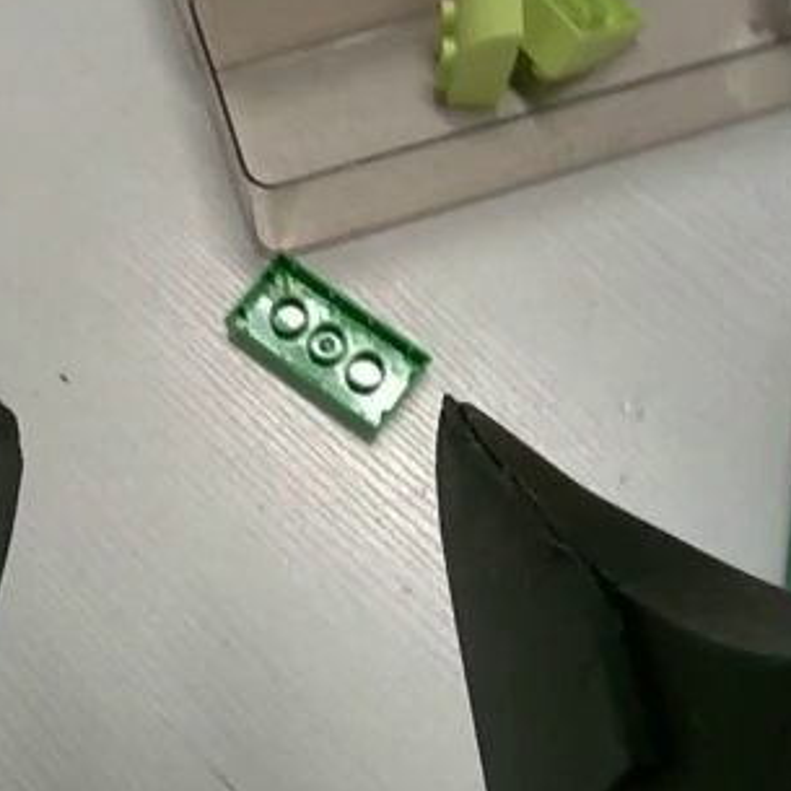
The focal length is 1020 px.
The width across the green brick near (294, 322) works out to 35 millimeters.
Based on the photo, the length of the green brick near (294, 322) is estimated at 65 millimeters.
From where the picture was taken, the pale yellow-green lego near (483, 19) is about 335 millimeters away.
